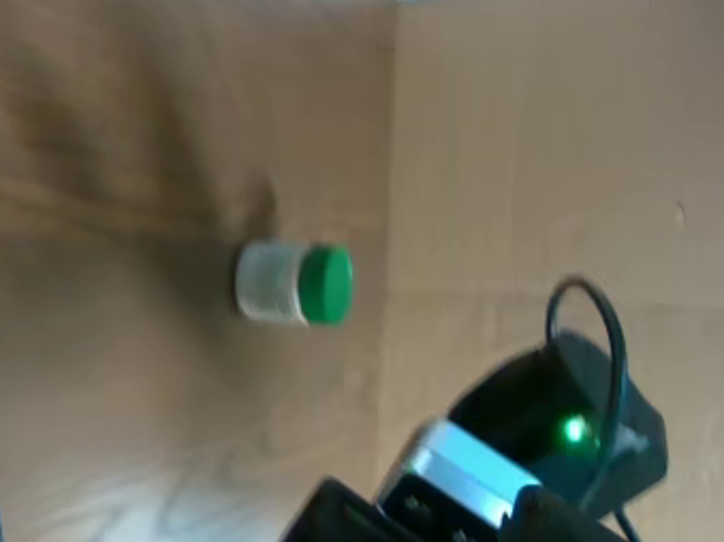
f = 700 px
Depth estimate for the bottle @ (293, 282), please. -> 56.4 cm
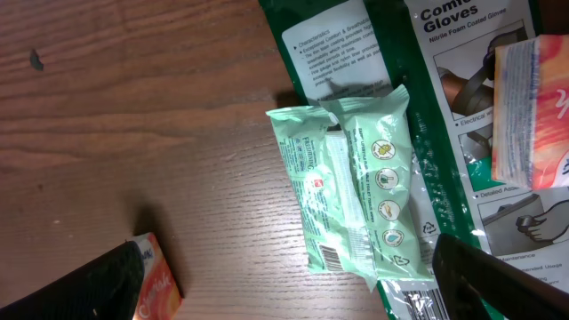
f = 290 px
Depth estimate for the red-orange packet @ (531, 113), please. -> 13.8 cm
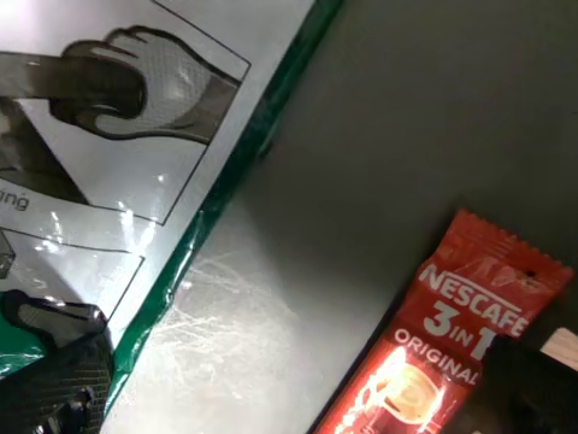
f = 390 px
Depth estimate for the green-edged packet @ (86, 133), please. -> 8.2 cm
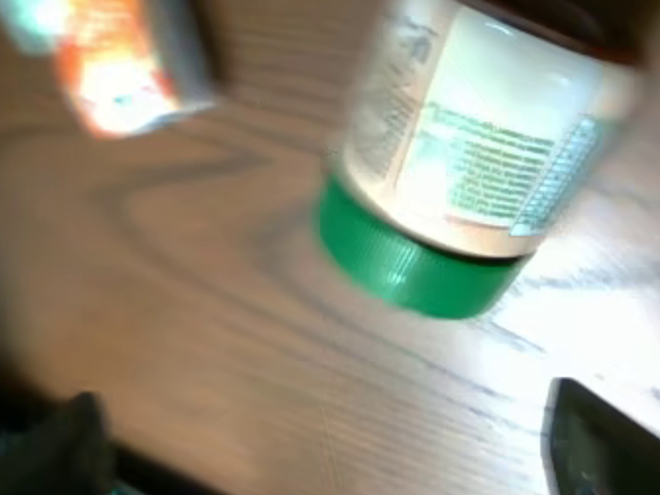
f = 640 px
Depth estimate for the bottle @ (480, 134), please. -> 15.1 cm
